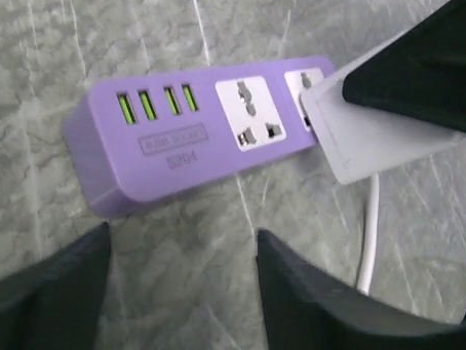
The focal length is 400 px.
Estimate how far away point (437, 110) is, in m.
0.156
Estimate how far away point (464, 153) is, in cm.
37.9
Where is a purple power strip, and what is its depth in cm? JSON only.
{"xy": [130, 165], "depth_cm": 14.8}
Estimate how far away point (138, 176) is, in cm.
14.9
